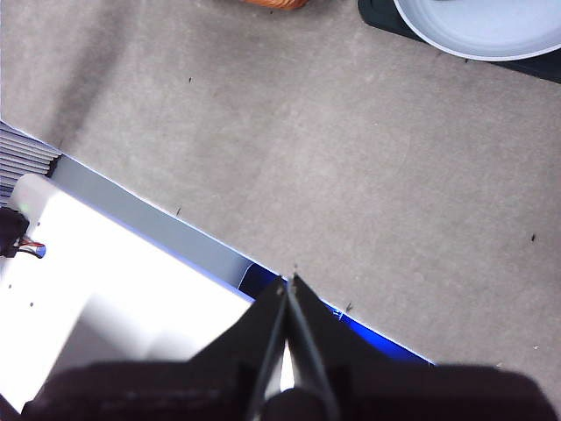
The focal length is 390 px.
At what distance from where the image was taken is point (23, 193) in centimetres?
56.2

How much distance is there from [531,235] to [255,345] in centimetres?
31.4

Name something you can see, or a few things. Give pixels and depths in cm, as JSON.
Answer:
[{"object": "white box", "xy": [96, 281], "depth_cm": 47.4}]

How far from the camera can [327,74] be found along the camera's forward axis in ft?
1.356

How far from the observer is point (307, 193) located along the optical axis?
402mm

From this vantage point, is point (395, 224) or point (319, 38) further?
point (319, 38)

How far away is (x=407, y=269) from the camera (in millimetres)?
355

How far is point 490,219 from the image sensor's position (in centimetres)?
33.5

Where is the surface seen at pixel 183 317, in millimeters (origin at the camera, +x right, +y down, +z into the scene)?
(-112, 117, 429)

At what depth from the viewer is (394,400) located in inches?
2.08

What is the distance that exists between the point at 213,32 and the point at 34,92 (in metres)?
0.309

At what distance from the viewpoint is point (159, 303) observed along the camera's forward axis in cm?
44.0

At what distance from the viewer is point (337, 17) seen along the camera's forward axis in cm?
41.8

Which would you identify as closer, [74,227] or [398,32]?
[398,32]

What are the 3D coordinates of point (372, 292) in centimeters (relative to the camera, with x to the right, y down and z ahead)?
(7.9, 7.7, 36.4)

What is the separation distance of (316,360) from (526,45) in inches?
14.39

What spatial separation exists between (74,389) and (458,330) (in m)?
0.337

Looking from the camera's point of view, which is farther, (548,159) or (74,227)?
(74,227)
